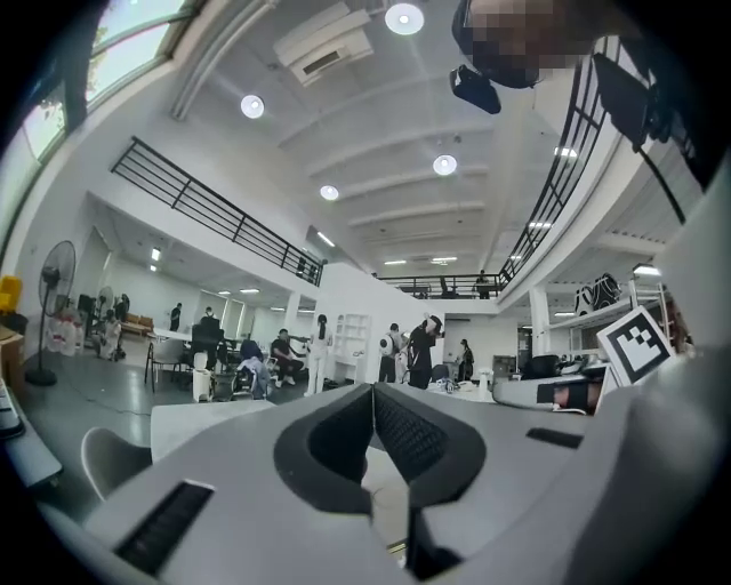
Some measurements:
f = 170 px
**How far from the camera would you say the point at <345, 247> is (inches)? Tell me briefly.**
Measured from the camera, the point at <345, 247> is 276.1 in away.

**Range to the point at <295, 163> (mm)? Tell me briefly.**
The range from the camera to the point at <295, 163> is 4326 mm.

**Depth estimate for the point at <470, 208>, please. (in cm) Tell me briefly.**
The point at <470, 208> sits 496.8 cm from the camera.

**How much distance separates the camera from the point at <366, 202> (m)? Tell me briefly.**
The depth of the point at <366, 202> is 5.737 m.

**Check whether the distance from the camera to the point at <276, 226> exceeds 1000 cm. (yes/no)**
no

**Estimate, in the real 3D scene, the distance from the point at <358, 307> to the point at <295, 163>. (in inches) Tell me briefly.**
distance from the point at <358, 307> to the point at <295, 163> is roughly 192.4 in

